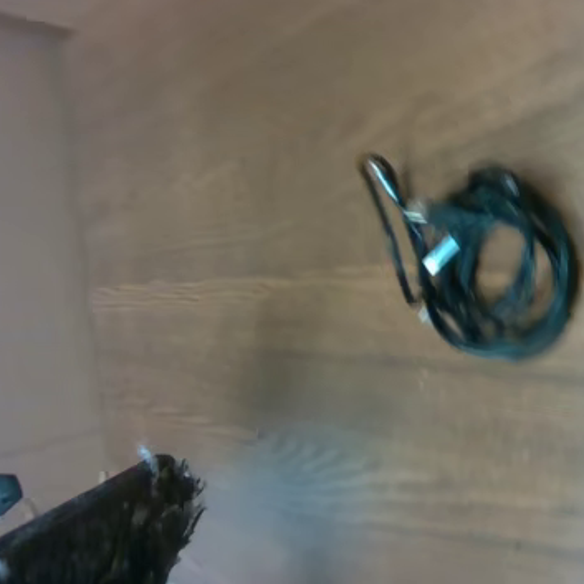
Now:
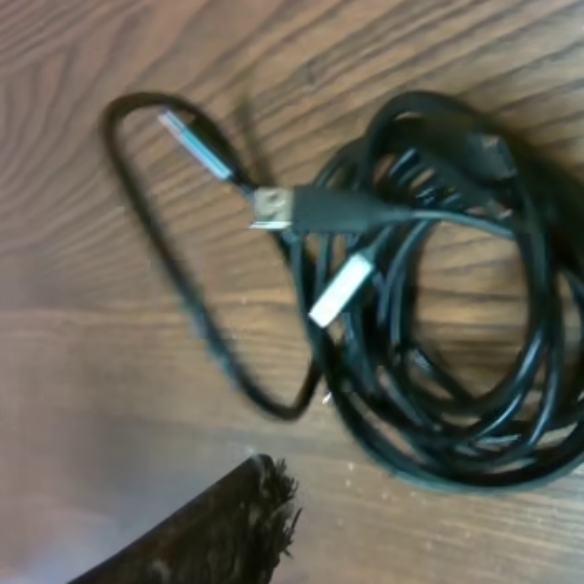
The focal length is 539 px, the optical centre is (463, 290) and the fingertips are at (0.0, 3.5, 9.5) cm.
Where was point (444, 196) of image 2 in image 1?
[493, 207]
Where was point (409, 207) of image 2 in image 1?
[478, 213]
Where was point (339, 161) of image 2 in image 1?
[449, 192]
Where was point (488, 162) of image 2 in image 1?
[515, 196]
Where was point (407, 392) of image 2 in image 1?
[463, 303]
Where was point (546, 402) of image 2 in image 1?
[521, 297]
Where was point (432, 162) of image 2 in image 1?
[491, 194]
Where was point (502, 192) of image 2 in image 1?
[516, 202]
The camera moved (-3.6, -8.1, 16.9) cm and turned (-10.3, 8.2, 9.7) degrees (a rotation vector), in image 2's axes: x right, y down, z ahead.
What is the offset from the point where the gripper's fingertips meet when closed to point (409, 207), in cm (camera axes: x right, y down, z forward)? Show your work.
In image 1: (478, 213)
Lens distortion: small
With the camera's turn undone = (478, 213) rotated by (10.3, -8.2, -9.7) degrees = (377, 115)
Disparity in y = 115 - 207 = -92 px
Pixels from centre = 115 - 290 = -175 px
Depth = (focal length * move down - pixels from centre * move ahead) / disparity = (539 * (-8.1) - (-175) * 16.9) / (-92) = (-4365.9 - (-2957.5)) / (-92) = -1408.4 / (-92) = 15.3 cm
Right of the camera = (x - centre x) * depth / focal length = (409 - 463) * 15.3 / 539 = -1.5 cm
Down from the camera = (y - centre y) * depth / focal length = (207 - 290) * 15.3 / 539 = -2.4 cm
Offset = (right, down, depth) - fingertips = (-1.5, -2.4, 15.3) - (0.0, 3.5, 9.5) = (-1.5, -5.9, 5.8) cm
Between the fingers? no
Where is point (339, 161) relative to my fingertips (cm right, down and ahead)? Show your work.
In image 1: (449, 192)
Lens distortion: small
With the camera's turn undone = (449, 192) rotated by (10.3, -8.2, -9.7) degrees = (342, 96)
Disparity in y = 96 - 161 = -65 px
Pixels from centre = 96 - 290 = -194 px
Depth = (focal length * move down - pixels from centre * move ahead) / disparity = (539 * (-8.1) - (-194) * 16.9) / (-65) = (-4365.9 - (-3278.6)) / (-65) = -1087.3 / (-65) = 16.7 cm
Right of the camera = (x - centre x) * depth / focal length = (339 - 463) * 16.7 / 539 = -3.8 cm
Down from the camera = (y - centre y) * depth / focal length = (161 - 290) * 16.7 / 539 = -4.0 cm
Offset = (right, down, depth) - fingertips = (-3.8, -4.0, 16.7) - (0.0, 3.5, 9.5) = (-3.8, -7.5, 7.2) cm
Between the fingers? no
